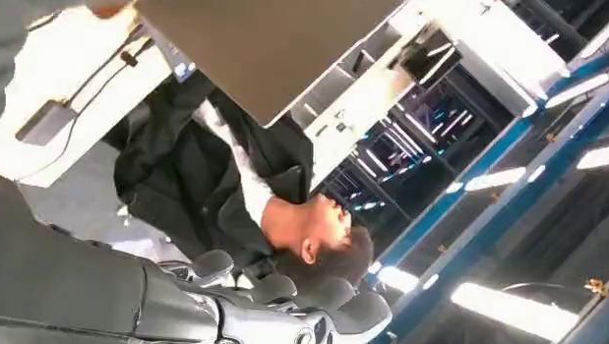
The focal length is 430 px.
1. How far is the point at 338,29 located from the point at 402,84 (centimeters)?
Somewhere around 294.2 centimeters.
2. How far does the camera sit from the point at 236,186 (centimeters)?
About 95.2 centimeters.
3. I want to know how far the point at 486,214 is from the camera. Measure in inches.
Around 166.8 inches.
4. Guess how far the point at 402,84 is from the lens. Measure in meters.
Roughly 3.246 meters from the viewpoint.
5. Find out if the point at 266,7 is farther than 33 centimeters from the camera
yes
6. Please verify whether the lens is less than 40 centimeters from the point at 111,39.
no
